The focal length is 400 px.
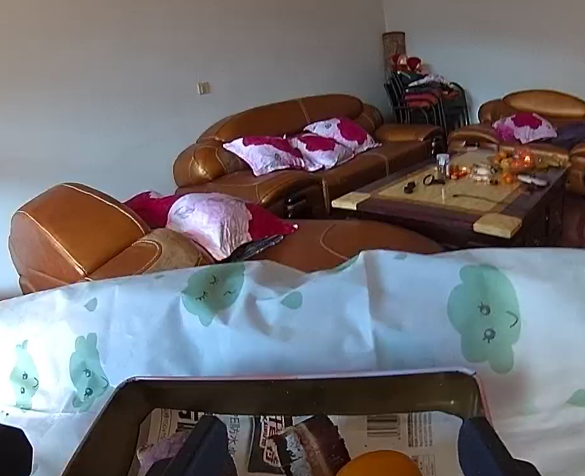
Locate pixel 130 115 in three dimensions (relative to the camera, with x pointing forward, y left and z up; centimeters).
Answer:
(238.2, 107.5, 84.5)

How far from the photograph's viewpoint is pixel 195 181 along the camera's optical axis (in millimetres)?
2510

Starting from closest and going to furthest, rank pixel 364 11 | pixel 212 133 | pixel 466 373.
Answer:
1. pixel 466 373
2. pixel 212 133
3. pixel 364 11

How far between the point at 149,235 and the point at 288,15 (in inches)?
111.73

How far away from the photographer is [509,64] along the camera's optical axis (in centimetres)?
335.9

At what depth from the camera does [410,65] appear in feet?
12.429

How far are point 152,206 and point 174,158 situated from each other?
1316 mm

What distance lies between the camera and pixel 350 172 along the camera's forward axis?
2.480 metres

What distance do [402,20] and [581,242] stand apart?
3173 mm

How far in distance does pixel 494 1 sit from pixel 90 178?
400.1cm

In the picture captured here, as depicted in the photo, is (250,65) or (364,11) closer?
(250,65)

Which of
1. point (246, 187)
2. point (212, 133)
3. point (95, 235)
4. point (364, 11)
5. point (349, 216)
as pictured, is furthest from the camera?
point (364, 11)

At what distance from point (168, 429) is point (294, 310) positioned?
0.108m

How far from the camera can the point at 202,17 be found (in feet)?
8.579

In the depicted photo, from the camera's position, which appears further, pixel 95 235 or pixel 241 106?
pixel 241 106

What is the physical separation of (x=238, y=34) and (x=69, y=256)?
2473 mm

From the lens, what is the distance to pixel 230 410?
0.682 feet

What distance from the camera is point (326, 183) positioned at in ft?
7.581

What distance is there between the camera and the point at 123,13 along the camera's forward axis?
2.186 metres

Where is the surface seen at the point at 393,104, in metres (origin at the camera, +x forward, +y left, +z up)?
(3.939, -1.020, 1.449)

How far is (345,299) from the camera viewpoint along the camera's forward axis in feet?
0.752

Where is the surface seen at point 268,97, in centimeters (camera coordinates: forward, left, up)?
(317.0, 21.9, 118.4)

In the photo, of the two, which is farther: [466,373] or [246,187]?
[246,187]
